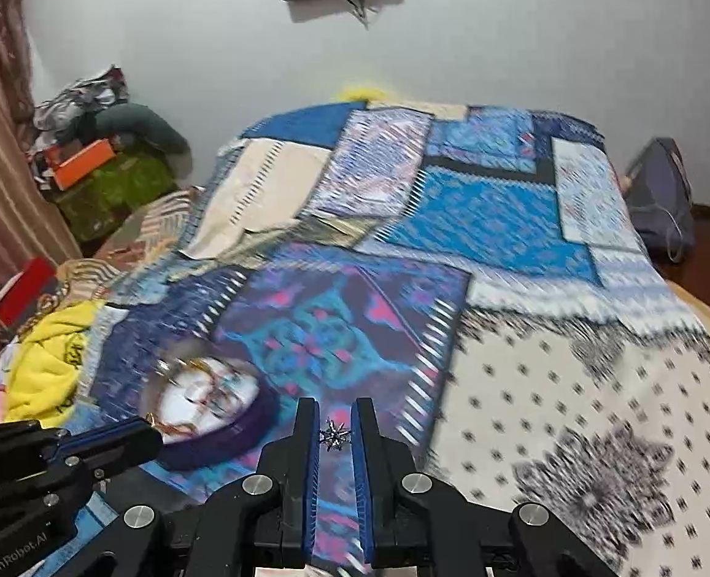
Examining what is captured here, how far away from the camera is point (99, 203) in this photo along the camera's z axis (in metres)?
1.353

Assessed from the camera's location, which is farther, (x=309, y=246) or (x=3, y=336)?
(x=3, y=336)

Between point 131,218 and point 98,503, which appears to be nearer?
point 98,503

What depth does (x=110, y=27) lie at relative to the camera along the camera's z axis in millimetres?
1216

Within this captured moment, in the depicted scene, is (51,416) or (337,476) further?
(51,416)

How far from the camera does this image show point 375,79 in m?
1.279

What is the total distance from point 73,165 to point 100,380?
137.0 cm

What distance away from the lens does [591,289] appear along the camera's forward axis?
0.318m

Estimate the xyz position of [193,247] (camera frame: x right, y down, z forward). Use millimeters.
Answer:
(-254, -69, 560)

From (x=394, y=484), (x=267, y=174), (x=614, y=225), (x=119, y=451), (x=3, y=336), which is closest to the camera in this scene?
(x=394, y=484)

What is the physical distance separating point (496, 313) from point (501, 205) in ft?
1.004

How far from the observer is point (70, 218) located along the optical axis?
1437 mm

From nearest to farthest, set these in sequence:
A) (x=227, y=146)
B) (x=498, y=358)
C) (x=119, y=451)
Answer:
(x=119, y=451) < (x=498, y=358) < (x=227, y=146)

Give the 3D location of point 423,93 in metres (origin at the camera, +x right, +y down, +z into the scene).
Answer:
(0.263, -0.732, 1.275)

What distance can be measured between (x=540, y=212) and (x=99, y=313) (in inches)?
25.79

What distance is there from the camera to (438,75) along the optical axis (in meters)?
1.211

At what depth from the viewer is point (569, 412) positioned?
0.693 feet

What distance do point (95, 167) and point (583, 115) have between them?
195.2 cm

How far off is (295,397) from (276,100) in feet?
4.809

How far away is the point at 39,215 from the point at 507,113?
1951 millimetres

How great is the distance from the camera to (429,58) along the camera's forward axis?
1.178 metres

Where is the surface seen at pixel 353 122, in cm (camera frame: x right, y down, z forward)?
(0.2, -33.6, 71.6)

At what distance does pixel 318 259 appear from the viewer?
36.5 centimetres
